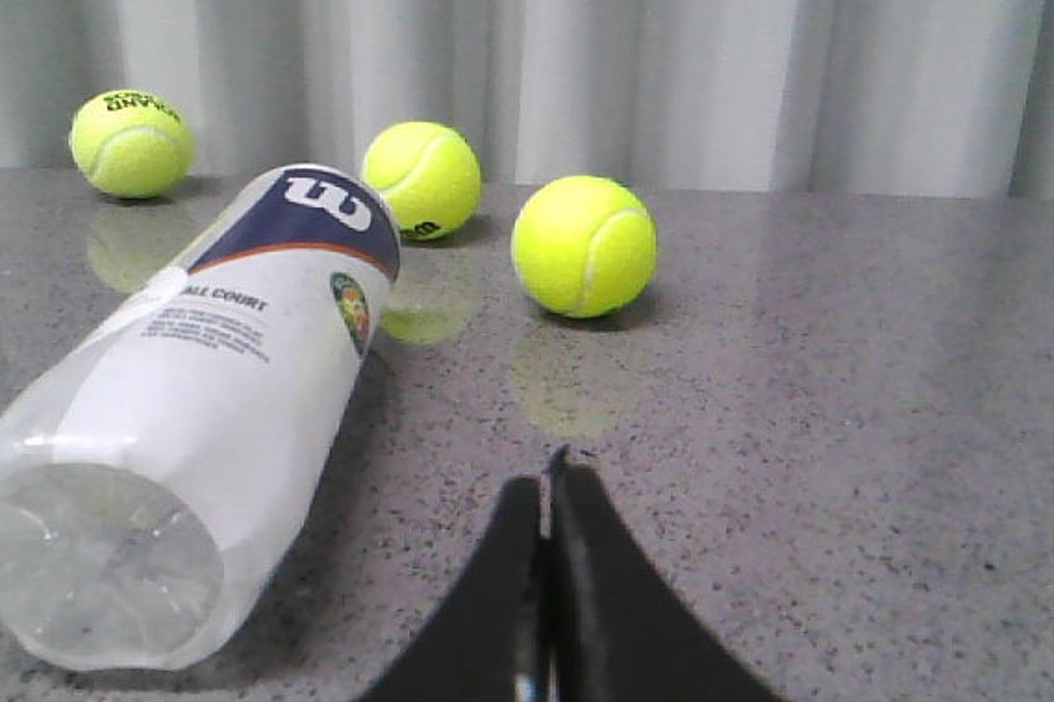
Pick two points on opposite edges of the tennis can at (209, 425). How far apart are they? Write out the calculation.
True size ≈ 6.7 cm
Opposite edges: (78, 346), (316, 490)
Size in pixels = √((316 − 78)² + (490 − 346)²) = 278 px
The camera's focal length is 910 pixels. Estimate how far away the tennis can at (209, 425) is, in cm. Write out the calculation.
Depth = focal length × true size / size in pixels = 910 × 6.7 / 278 = 21.9 cm
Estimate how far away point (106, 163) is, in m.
0.55
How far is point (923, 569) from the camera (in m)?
0.27
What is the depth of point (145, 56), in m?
0.62
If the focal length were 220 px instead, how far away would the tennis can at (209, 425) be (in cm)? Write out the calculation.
Depth = focal length × true size / size in pixels = 220 × 6.7 / 278 = 5.3 cm
